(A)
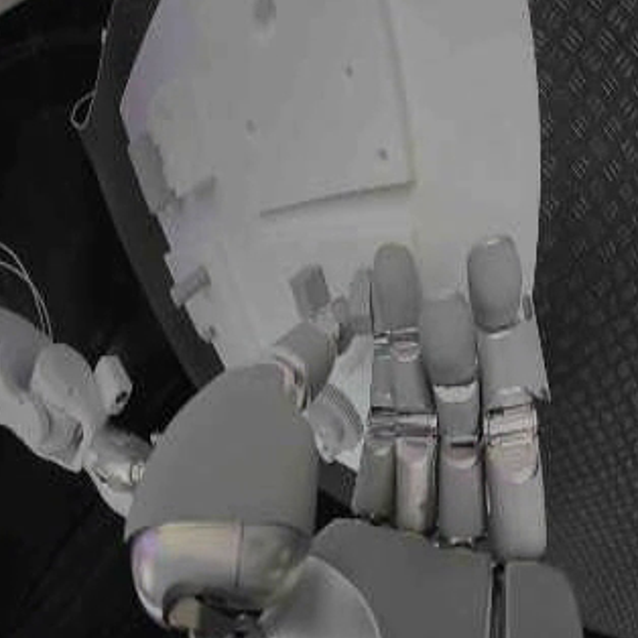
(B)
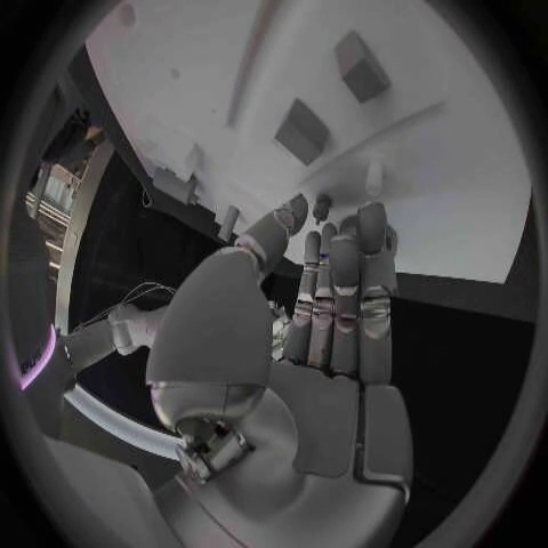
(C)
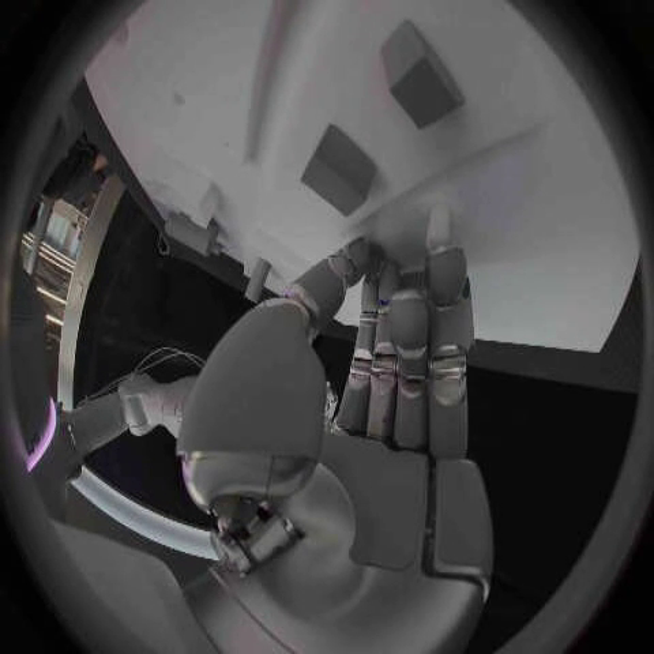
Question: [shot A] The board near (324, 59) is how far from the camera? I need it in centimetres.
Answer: 10.1

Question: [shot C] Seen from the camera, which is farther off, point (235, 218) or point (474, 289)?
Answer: point (235, 218)

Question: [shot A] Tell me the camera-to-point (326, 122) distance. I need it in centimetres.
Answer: 11.4

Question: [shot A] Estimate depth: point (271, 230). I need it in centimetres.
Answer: 18.4

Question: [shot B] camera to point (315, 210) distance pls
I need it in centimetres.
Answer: 12.8

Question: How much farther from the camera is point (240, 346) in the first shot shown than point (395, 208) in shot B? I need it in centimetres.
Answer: 20.3

